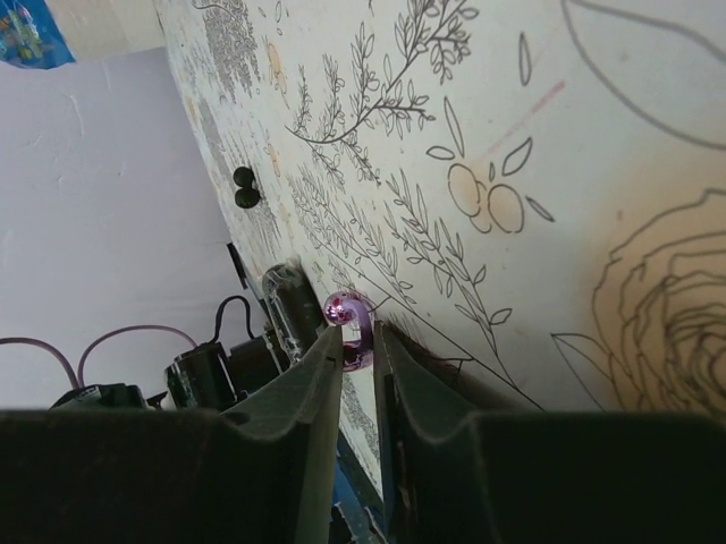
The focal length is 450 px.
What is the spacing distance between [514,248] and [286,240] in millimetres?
202

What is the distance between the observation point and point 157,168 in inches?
27.95

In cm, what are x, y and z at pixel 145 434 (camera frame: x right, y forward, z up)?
(-1.6, 3.2, -1.2)

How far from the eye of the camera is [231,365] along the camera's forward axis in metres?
0.53

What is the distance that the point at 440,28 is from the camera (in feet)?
0.22

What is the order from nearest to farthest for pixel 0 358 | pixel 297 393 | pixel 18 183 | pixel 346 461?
pixel 297 393, pixel 346 461, pixel 18 183, pixel 0 358

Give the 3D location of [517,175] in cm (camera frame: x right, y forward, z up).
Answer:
(2.2, 6.4, 1.5)

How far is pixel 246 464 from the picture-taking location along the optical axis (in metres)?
0.04

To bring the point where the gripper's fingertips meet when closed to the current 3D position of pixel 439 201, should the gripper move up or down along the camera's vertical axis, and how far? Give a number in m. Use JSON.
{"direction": "up", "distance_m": 0.034}

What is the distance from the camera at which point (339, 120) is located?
118 millimetres

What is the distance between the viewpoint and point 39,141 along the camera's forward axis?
0.64m

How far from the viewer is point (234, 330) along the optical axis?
86.1cm

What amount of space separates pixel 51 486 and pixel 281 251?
26.7 centimetres

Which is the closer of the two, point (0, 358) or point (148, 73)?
point (148, 73)

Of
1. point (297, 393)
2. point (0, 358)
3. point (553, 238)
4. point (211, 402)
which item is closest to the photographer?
point (553, 238)

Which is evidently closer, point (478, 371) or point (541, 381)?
point (541, 381)

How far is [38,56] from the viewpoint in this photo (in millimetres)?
464

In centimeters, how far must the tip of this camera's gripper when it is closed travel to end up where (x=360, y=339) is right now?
0.8

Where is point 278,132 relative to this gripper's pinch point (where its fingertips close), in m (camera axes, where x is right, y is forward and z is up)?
(-0.033, 0.033, 0.078)

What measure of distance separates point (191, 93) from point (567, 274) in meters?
0.49

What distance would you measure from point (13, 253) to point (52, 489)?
0.82 meters

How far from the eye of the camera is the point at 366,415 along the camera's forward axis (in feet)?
0.77

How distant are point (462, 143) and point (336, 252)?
0.10 meters

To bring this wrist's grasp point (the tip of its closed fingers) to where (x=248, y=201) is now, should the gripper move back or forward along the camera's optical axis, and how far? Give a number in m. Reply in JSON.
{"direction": "forward", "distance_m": 0.137}

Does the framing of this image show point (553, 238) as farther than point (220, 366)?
No

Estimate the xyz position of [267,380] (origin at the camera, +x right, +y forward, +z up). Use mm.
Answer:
(-117, 539, -125)

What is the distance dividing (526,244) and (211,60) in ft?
0.87
